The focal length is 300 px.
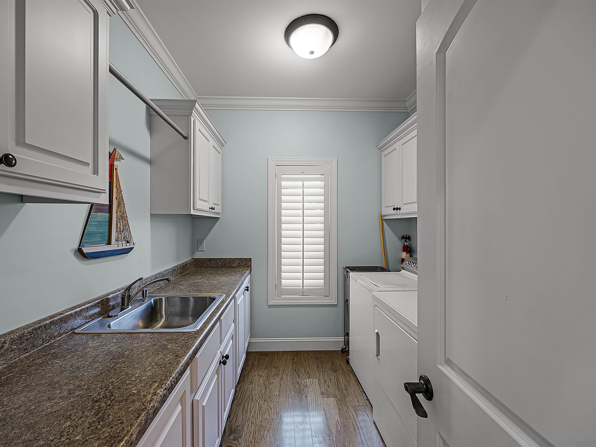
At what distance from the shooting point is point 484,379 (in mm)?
593

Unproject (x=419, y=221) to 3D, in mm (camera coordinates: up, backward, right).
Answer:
(5, -879, 349)

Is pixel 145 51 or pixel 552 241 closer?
pixel 552 241

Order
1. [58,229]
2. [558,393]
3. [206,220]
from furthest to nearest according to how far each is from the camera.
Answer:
[206,220]
[58,229]
[558,393]

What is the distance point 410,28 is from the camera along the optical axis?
2.15m

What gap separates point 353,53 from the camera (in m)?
2.44

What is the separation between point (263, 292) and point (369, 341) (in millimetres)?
1381

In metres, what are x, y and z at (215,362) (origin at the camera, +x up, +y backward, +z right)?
(-0.72, -1.54, -0.43)

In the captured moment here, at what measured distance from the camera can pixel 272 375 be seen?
2.70 metres

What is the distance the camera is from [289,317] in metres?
3.29

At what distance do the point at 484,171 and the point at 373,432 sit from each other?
2.01 meters

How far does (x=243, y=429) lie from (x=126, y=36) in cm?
263

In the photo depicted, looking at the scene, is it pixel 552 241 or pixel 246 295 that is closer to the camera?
pixel 552 241

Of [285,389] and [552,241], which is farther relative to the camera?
[285,389]

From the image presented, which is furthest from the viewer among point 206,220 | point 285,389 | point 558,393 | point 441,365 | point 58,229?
point 206,220

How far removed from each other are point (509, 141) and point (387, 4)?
186 cm

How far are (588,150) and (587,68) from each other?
0.11m

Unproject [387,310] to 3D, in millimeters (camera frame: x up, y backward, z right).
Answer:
(-537, -1870, 546)

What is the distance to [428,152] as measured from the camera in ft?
2.67

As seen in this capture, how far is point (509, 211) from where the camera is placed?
0.54m

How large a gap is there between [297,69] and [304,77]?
0.52 ft

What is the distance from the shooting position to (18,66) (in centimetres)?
68

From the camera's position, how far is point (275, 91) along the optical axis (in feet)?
10.2
